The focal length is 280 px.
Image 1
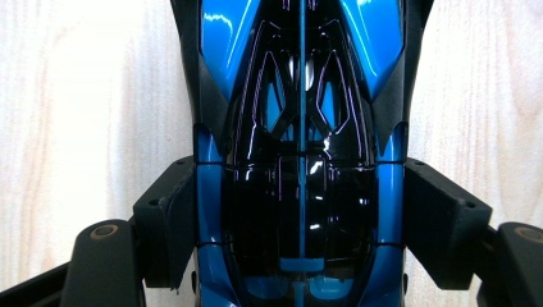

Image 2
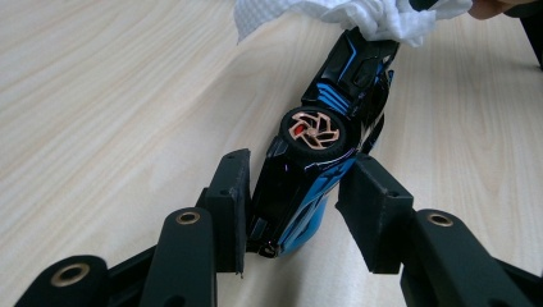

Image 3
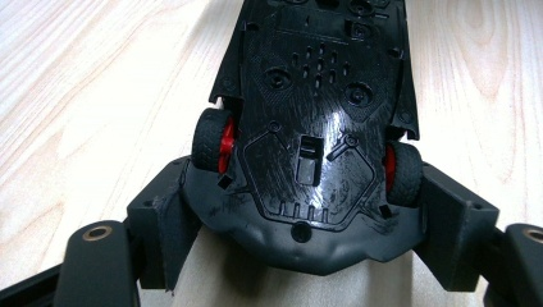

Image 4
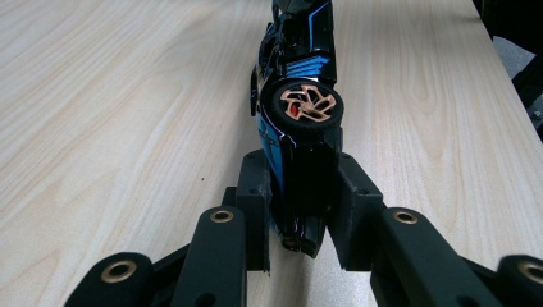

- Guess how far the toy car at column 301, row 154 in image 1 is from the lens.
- Around 7 cm.
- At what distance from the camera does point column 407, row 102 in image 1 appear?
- The depth is 7 cm.
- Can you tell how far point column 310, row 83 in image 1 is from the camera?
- Roughly 7 cm from the viewpoint.
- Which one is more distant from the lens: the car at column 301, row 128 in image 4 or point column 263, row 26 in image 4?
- Point column 263, row 26 in image 4.
